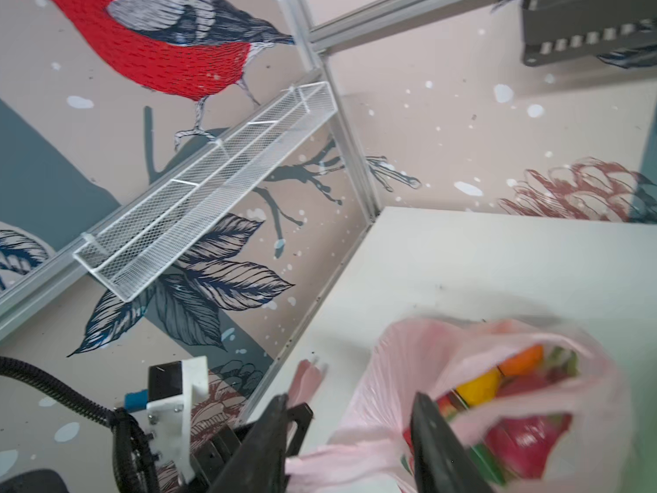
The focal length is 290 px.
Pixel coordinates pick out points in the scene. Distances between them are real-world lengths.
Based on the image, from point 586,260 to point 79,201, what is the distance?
30.30 inches

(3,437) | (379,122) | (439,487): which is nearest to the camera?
(439,487)

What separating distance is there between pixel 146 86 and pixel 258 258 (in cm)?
32.0

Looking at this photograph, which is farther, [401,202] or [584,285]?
[401,202]

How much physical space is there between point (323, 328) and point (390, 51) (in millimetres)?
532

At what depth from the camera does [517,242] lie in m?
0.555

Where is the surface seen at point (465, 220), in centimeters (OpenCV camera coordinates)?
(31.8, -5.7, 65.4)

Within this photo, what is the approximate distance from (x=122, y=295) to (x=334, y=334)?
14.31 inches

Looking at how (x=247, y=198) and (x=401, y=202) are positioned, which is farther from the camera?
(x=401, y=202)

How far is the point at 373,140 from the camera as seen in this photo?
71.5 centimetres

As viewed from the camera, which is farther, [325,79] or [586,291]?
[325,79]

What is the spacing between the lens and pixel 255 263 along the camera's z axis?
0.612m

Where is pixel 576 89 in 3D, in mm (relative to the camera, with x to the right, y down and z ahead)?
(393, -233, 431)

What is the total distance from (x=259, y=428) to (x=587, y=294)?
1.835 ft

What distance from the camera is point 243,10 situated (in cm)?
52.3

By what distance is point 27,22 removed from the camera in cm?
35.0

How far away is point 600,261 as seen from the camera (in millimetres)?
461

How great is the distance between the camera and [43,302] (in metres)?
0.374

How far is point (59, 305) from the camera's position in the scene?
15.91 inches

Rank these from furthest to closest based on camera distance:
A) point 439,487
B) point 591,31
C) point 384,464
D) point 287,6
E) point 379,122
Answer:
point 379,122 > point 287,6 > point 591,31 > point 384,464 > point 439,487

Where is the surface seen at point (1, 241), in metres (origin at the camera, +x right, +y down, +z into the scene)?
(-0.364, -0.006, 0.359)

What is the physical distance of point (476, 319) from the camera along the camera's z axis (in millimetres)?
487
